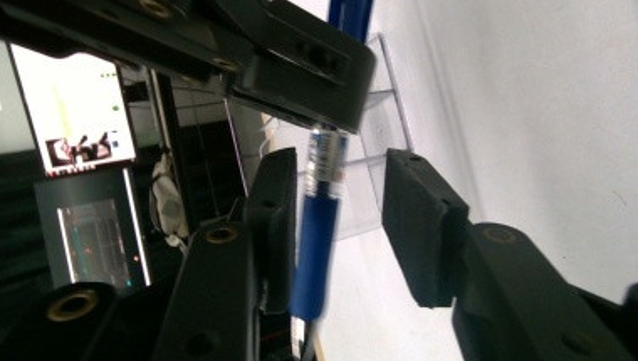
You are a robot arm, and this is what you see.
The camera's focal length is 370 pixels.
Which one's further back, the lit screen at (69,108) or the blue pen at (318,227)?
lit screen

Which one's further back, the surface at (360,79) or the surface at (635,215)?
surface at (635,215)

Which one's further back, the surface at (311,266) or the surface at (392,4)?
surface at (392,4)

